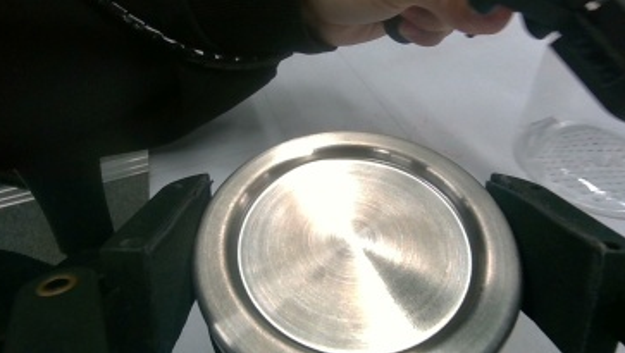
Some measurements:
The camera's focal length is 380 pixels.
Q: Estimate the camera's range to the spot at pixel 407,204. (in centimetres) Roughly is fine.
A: 8
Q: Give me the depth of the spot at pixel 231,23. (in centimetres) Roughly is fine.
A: 21
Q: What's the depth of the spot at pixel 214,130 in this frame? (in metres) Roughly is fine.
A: 0.31
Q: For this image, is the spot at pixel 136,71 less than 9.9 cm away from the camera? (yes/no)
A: no
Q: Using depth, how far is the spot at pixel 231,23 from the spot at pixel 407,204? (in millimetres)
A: 174
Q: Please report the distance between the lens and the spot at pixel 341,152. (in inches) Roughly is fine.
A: 4
